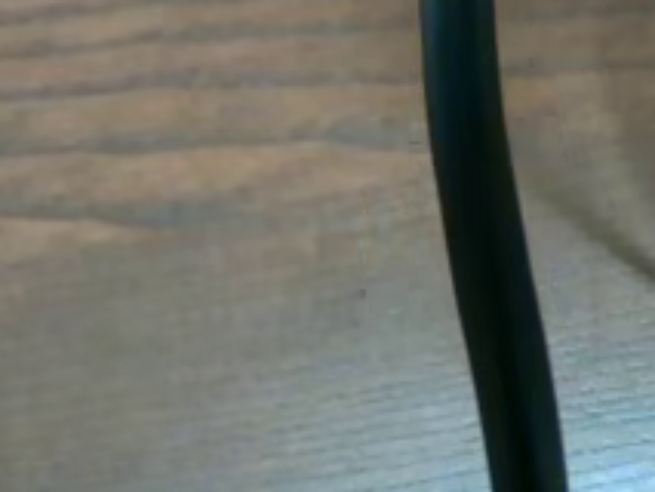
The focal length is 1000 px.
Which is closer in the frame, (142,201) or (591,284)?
(591,284)

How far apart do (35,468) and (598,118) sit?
175 mm

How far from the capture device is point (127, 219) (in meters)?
0.282

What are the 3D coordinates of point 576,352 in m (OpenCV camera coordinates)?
(0.066, 0.028, 0.259)

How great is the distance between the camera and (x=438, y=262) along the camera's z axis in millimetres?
266

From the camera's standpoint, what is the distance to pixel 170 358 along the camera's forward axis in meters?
0.281

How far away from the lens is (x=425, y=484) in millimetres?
268

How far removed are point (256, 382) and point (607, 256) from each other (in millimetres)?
99

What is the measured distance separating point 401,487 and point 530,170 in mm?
91

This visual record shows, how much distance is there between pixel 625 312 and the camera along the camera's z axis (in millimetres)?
256

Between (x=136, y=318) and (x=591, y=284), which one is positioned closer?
(x=591, y=284)

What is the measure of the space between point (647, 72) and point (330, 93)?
84mm

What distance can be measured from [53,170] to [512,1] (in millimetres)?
129

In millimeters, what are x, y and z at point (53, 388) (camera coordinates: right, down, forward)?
(-69, 38, 287)

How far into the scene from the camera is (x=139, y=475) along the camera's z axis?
0.283 metres

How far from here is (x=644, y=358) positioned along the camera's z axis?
255mm

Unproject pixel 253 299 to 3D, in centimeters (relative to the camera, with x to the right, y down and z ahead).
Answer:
(-1.8, 1.4, 27.6)

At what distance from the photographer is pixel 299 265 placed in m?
0.273

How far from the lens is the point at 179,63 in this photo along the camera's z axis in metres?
0.279

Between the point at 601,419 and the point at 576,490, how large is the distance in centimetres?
2.0
